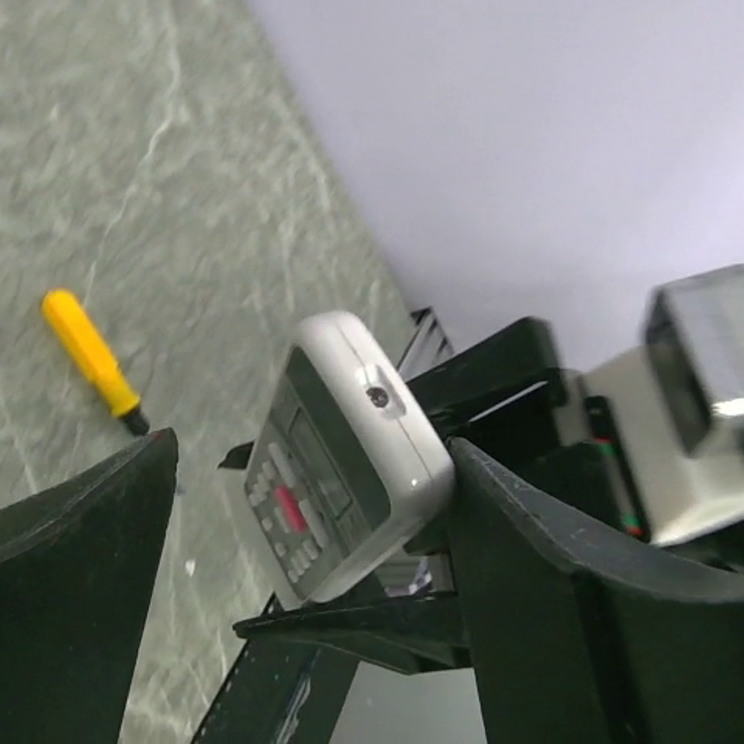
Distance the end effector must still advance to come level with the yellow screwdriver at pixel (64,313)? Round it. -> around 7 inches
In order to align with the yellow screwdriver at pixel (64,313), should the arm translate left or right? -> left
